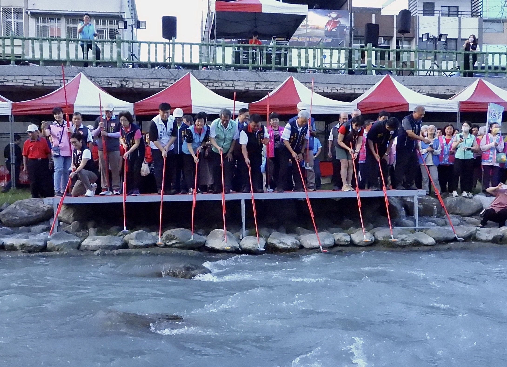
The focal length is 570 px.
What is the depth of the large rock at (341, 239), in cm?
1011.7
